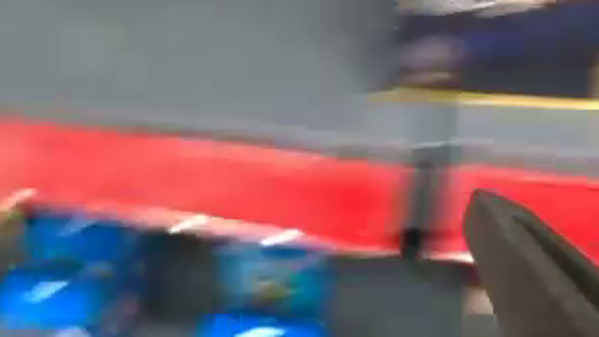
[INFO] 3D distance between point (549, 265) and point (596, 218): 19 cm
[INFO] measured distance point (451, 281) to point (12, 10): 53 cm
[INFO] distance point (404, 61) to point (46, 263): 43 cm
